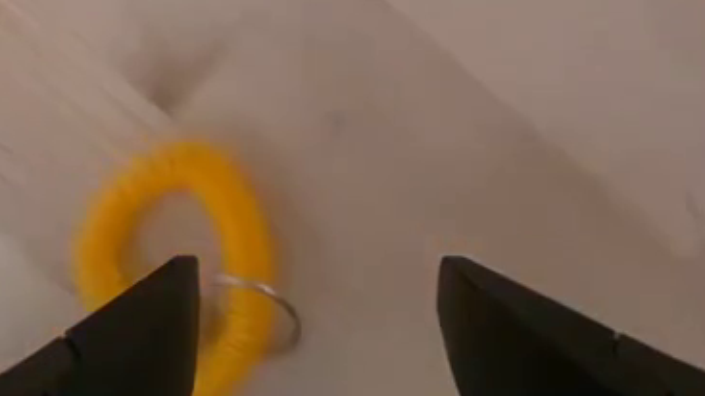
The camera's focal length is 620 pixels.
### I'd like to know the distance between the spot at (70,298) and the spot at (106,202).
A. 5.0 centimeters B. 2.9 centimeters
B

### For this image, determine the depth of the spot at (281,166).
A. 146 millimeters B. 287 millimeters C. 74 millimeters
A

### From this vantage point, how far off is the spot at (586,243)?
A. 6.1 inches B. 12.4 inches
A

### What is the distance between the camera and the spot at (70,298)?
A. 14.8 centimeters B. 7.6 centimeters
A

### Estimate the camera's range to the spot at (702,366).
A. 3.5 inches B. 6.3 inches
B

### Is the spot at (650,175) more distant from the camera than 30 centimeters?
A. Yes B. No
B

